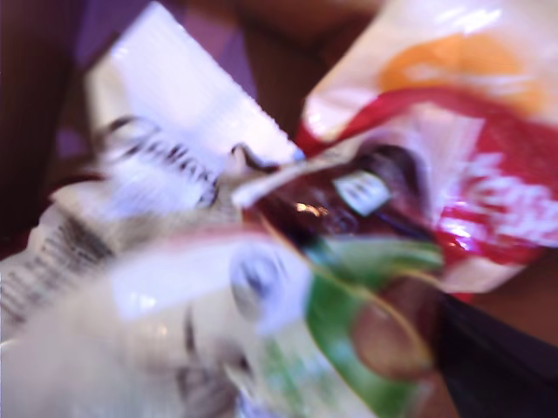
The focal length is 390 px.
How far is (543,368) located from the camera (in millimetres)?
79

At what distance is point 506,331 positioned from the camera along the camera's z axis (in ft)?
0.312

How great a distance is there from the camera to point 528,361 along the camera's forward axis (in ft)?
0.271

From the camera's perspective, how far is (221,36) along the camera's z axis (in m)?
0.140

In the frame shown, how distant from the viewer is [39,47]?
0.415 ft

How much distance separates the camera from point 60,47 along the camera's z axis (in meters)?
0.134

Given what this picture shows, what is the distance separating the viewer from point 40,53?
0.418 feet
